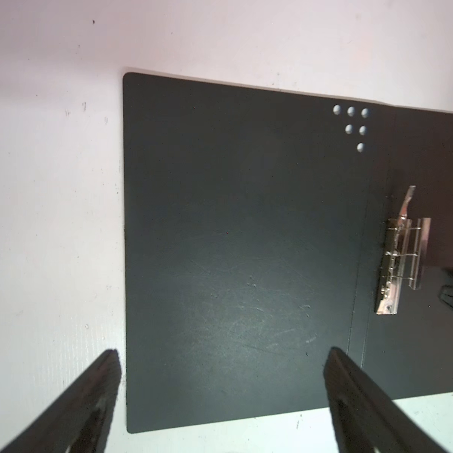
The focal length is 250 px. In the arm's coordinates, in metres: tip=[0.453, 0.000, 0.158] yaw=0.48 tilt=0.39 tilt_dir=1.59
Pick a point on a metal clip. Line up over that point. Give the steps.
Metal clip: at (408, 233)
Going straight down, the gripper lands at: (186, 263)
Gap right in the image ≈ 0.225 m
Gap up in the image ≈ 0.021 m
Image right, in the arm's axes = (cos(yaw), sin(yaw)) = (cos(0.48), sin(0.48)) = (0.887, 0.462)
Image up, in the arm's axes = (-sin(yaw), cos(yaw)) = (-0.462, 0.887)
Move = gap right × image right + gap up × image up = 0.225 × (0.887, 0.462) + 0.021 × (-0.462, 0.887) = (0.190, 0.123) m
New position = tip + move = (0.453, 0.000) + (0.190, 0.123) = (0.643, 0.123) m
Length of the move = √(0.190² + 0.123²) = 0.226 m
Lined up to begin with (within 0.02 m)? 0.226 ≥ 0.02, so no
